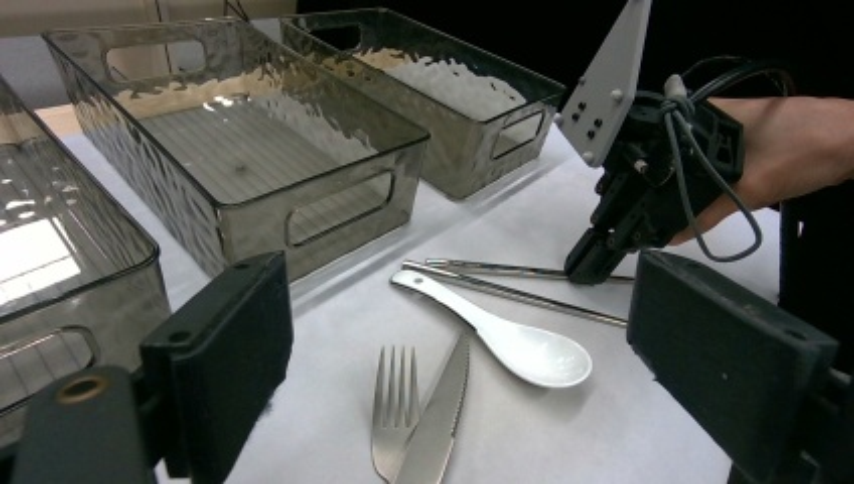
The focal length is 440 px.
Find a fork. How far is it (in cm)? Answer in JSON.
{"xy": [395, 404], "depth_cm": 23.0}
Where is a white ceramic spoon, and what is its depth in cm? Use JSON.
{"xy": [538, 353], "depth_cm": 26.6}
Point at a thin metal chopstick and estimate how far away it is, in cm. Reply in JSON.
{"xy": [460, 279], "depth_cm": 30.8}
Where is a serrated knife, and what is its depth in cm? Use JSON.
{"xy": [432, 442], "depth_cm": 21.2}
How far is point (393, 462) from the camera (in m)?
0.208
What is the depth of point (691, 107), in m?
0.214
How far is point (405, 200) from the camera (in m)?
0.323
